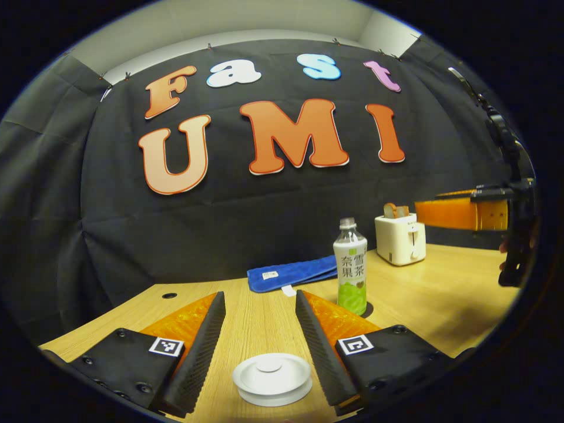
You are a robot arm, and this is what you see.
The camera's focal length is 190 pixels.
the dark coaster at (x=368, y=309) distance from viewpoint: 32 cm.
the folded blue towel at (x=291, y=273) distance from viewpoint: 59 cm.
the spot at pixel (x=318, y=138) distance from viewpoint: 63 cm.
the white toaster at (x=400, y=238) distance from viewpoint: 49 cm.
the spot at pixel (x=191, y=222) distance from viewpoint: 63 cm.
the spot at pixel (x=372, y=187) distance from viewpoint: 67 cm.
